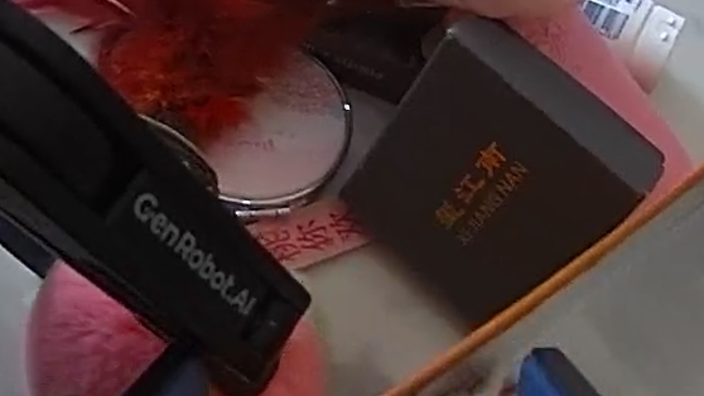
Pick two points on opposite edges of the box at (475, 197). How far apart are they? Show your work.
True span ≈ 8.0 cm
Endpoints: (413, 270), (576, 79)
Span in the image = √((576 − 413)² + (270 − 79)²) = 251 px
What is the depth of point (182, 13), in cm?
29.2
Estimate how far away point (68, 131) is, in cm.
13.1
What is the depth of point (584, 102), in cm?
27.4
